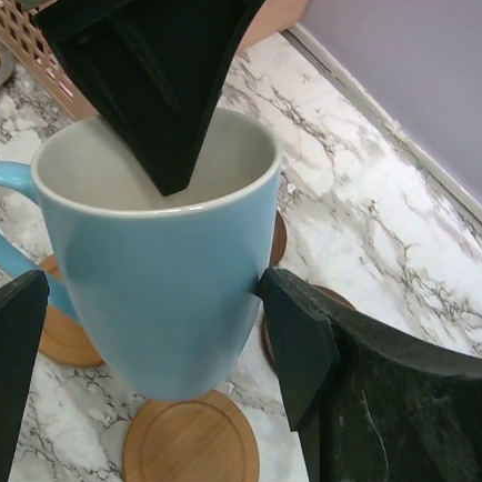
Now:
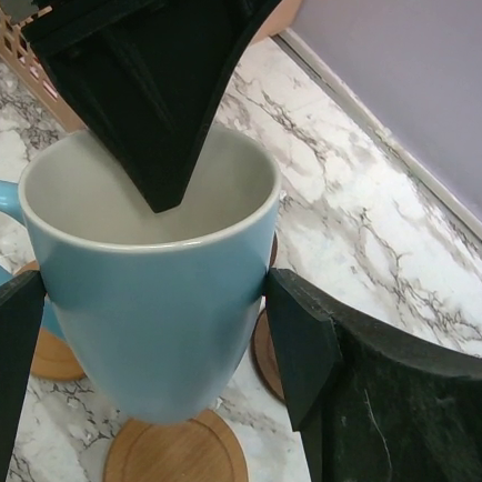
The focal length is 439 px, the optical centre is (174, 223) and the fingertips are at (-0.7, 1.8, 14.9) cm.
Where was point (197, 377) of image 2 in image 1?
[203, 356]
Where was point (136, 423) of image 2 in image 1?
[152, 407]
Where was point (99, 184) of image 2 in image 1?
[109, 168]
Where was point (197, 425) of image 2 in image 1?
[210, 409]
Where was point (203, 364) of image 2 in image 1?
[209, 342]
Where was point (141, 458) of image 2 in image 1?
[157, 439]
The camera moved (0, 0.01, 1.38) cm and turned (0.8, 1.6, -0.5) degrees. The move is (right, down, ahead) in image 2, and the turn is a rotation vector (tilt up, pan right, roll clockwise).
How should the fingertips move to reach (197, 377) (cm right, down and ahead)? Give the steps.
Same point in image 1: (203, 356)
Lens distortion: too large to triangulate
Depth ≈ 14.8 cm
Right of the camera = (x - centre x) * depth / focal length = (197 - 174) * 14.8 / 439 = 0.8 cm
Down from the camera = (y - centre y) * depth / focal length = (377 - 223) * 14.8 / 439 = 5.2 cm
From the fingertips = (right, down, depth) - fingertips = (0.8, 5.2, 14.8) - (-0.7, 1.8, 14.9) = (1.5, 3.4, -0.1) cm
Would the fingertips close on that exact spot? no
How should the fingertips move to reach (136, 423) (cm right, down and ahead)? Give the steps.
Same point in image 1: (152, 407)
Lens distortion: small
Corrected for the turn = (152, 407) rotated by (-0.8, -1.6, 0.5) degrees = (138, 414)
Disparity in y = 414 - 423 = -9 px, too small to triangulate
Depth ≈ 27.4 cm
Right of the camera = (x - centre x) * depth / focal length = (136 - 174) * 27.4 / 439 = -2.4 cm
Down from the camera = (y - centre y) * depth / focal length = (423 - 223) * 27.4 / 439 = 12.5 cm
From the fingertips = (right, down, depth) - fingertips = (-2.4, 12.5, 27.4) - (-0.7, 1.8, 14.9) = (-1.7, 10.7, 12.5) cm
Would the fingertips close on that exact spot? no
